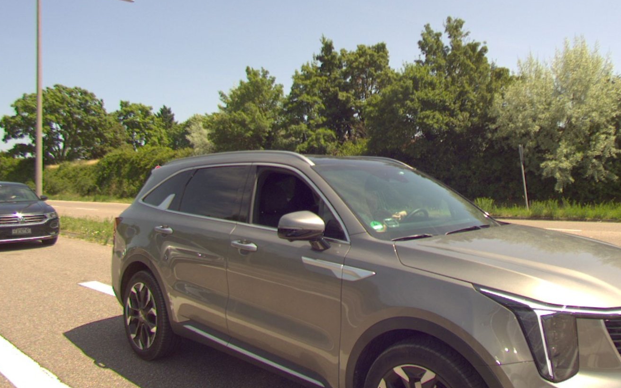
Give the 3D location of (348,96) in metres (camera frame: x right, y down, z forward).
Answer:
(2.43, -5.94, 29.34)

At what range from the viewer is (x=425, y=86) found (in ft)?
75.6

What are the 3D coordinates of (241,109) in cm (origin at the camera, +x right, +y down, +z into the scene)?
(-428, -520, 3047)

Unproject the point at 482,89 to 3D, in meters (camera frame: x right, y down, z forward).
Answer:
(8.36, -4.90, 22.10)

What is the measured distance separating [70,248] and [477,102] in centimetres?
1908

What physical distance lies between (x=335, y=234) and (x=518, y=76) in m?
22.1

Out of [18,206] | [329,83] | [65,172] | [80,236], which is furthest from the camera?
[65,172]

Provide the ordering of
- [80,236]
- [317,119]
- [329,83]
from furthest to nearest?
[329,83] → [317,119] → [80,236]

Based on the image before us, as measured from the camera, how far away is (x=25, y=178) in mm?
64225

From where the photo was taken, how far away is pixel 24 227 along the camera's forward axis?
38.3ft

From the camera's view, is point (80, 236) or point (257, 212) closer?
point (257, 212)

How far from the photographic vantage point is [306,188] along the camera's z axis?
16.2 feet

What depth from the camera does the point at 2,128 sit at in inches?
2389

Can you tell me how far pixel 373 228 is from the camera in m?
3.73

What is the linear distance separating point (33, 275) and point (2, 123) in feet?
202

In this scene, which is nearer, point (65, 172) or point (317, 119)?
point (317, 119)

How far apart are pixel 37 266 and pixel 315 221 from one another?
6.52 metres

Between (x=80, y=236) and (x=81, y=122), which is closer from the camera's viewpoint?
(x=80, y=236)

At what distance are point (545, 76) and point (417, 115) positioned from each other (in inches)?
236

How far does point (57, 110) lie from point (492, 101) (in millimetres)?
53484

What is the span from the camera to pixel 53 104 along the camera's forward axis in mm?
58617

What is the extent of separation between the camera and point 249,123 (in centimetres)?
2994

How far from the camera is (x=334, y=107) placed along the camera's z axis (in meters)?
30.6
